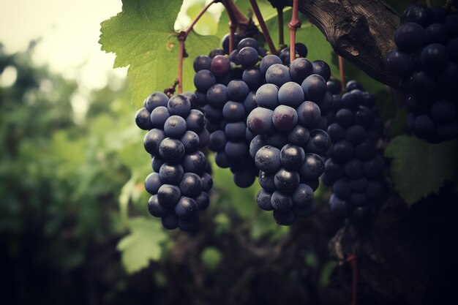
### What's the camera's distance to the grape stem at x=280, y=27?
roughly 42.1 centimeters

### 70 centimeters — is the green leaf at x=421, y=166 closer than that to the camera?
yes

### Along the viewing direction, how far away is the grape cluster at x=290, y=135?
roughly 35.8 centimeters

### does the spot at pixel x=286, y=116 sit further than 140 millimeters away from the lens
yes

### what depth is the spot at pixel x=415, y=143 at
roughly 46.2 centimeters

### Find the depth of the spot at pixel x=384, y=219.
roughly 49.5 centimeters

